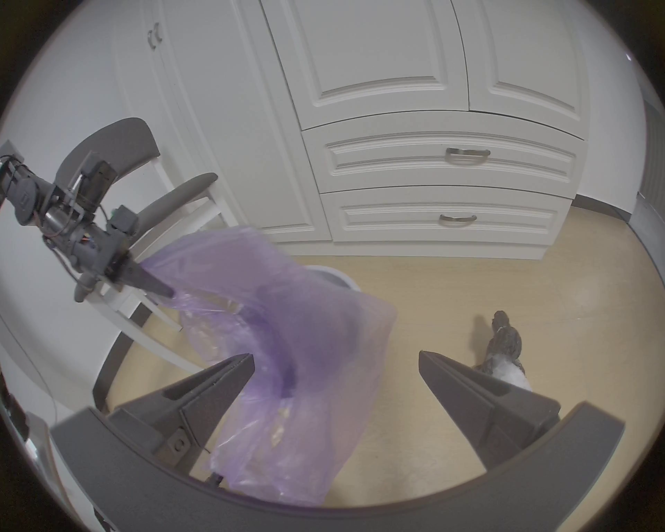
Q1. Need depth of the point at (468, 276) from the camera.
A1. 481 millimetres from the camera.

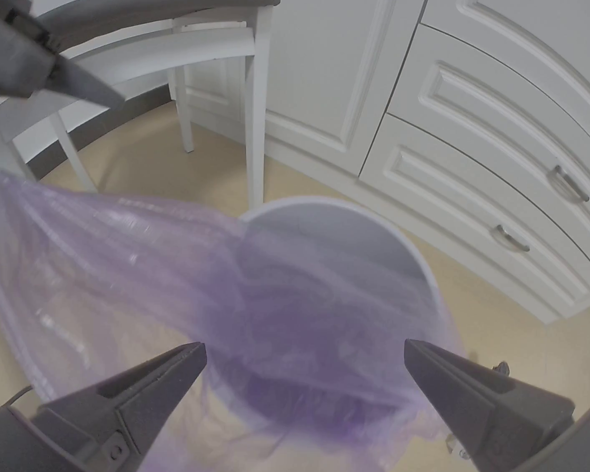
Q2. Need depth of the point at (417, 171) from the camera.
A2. 423 millimetres from the camera.

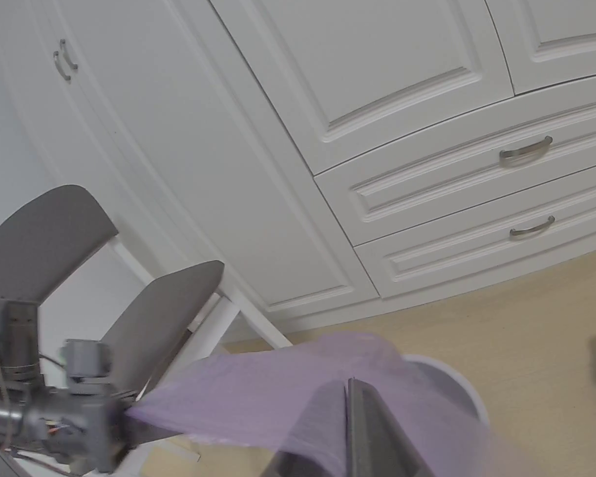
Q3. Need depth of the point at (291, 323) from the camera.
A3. 790 millimetres from the camera.

